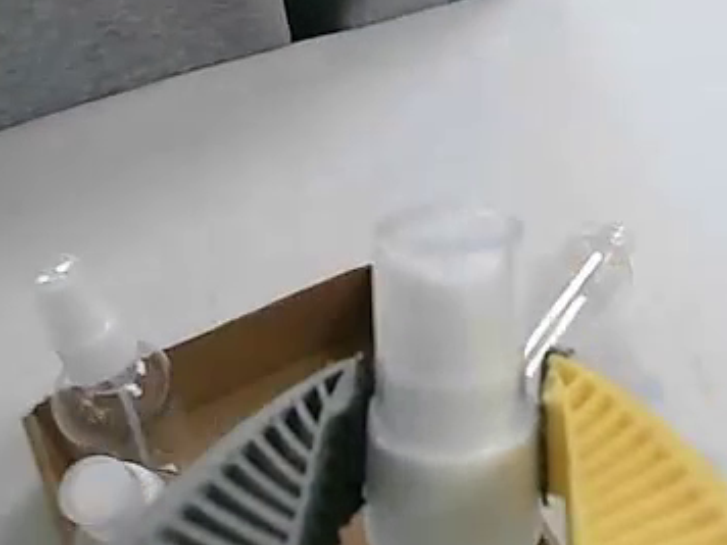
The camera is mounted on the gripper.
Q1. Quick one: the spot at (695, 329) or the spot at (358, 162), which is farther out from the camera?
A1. The spot at (358, 162)

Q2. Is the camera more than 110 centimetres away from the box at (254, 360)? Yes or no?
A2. No

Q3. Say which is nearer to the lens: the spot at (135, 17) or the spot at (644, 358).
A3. The spot at (644, 358)

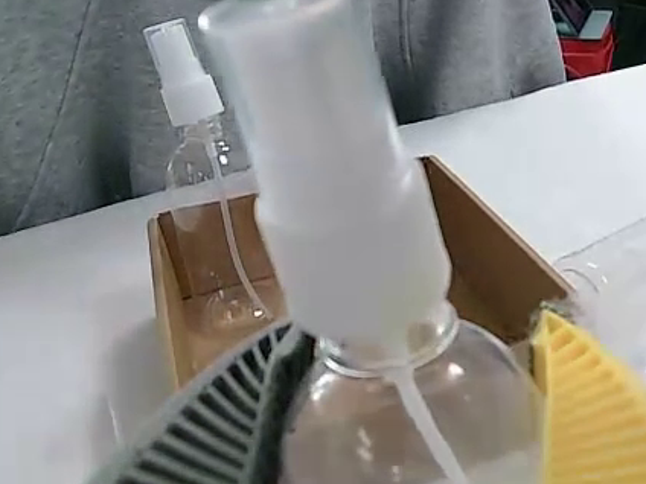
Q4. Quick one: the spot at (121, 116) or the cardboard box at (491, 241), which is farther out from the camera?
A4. The spot at (121, 116)

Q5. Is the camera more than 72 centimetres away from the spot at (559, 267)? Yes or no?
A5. No

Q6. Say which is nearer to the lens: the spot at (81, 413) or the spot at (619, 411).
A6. The spot at (619, 411)

